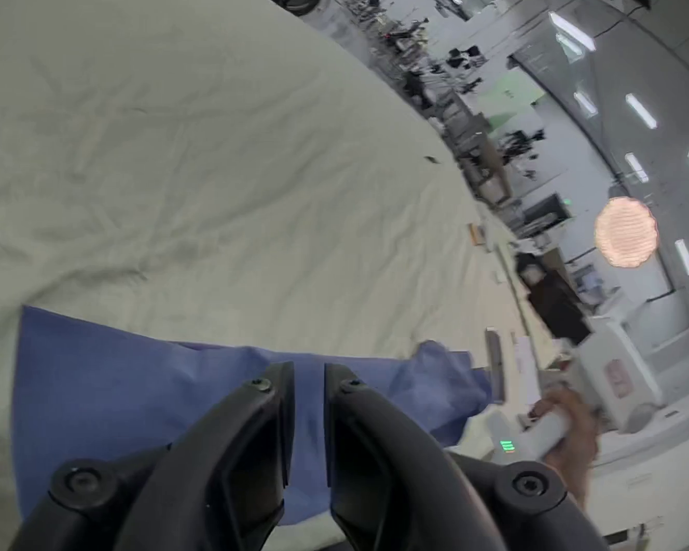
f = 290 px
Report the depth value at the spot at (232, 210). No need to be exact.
25 centimeters
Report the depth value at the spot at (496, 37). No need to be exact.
481 centimeters
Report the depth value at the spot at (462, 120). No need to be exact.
533 centimeters
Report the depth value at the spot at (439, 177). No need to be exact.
82 centimeters
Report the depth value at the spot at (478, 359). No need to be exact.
52 centimeters
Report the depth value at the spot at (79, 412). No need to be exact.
11 centimeters
